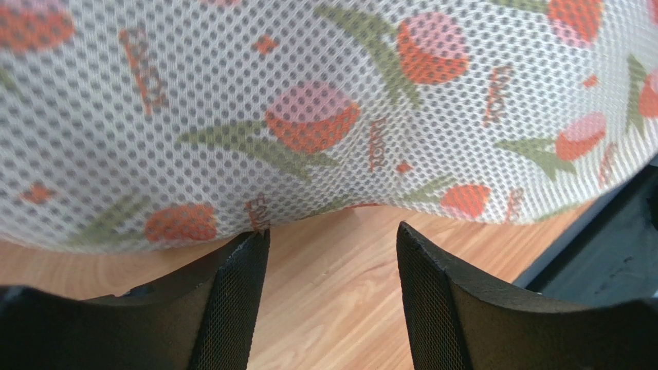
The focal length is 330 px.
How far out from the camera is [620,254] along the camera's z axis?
27.7 centimetres

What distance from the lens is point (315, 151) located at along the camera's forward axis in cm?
11.8

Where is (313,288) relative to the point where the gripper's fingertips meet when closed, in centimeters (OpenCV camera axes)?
(-0.9, 3.2, 2.1)

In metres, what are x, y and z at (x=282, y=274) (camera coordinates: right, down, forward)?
(-0.025, 0.042, 0.162)

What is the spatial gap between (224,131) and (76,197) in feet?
0.15

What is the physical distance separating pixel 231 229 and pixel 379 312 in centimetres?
10.8

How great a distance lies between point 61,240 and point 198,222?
1.59 inches

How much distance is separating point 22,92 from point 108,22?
0.090ft

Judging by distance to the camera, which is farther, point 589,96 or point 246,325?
point 589,96

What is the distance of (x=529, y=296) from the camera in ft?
0.24

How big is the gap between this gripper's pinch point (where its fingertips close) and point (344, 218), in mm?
22

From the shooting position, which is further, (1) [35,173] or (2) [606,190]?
(2) [606,190]

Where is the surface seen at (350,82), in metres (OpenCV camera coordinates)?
(0.006, -0.036, 0.112)

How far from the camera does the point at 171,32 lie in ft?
0.30

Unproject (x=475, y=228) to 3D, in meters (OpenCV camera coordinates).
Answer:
(0.089, 0.025, 0.207)

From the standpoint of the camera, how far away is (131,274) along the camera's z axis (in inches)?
5.32

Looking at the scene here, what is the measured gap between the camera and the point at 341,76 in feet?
0.36

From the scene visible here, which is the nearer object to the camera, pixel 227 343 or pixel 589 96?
pixel 227 343

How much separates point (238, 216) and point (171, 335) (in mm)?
64

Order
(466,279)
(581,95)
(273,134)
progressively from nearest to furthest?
(466,279) → (273,134) → (581,95)

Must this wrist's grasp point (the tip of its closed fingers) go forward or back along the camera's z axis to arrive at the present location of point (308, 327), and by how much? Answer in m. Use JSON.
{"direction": "forward", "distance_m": 0.025}

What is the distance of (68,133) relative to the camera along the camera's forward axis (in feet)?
0.29

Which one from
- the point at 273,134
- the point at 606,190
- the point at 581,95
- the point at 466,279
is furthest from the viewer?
the point at 606,190

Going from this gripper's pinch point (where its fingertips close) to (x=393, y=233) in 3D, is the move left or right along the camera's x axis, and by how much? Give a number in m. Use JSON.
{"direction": "right", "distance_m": 0.034}

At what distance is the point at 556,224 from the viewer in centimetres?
24.0

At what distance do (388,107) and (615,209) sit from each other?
10.10 inches

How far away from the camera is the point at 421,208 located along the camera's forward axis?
146 millimetres
